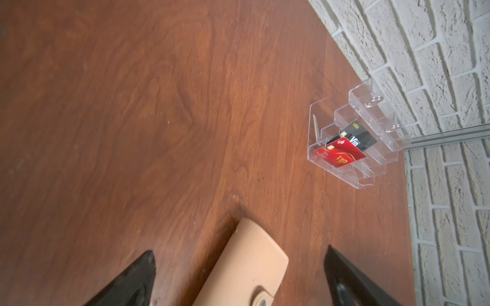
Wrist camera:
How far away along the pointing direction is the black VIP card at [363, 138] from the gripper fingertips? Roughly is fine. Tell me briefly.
It's 0.21m.
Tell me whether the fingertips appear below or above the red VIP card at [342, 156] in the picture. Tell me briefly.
In the picture, the fingertips are below the red VIP card at [342, 156].
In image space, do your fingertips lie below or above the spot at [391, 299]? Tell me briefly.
The fingertips appear above the spot at [391, 299] in the frame.
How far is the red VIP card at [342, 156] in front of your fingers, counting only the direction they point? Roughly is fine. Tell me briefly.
Roughly 0.21m.
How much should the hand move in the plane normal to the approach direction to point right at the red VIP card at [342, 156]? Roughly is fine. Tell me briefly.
Shift 0.18m to the right and 0.05m down.
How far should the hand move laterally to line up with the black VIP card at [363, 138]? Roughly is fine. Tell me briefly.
0.21m to the right or so.
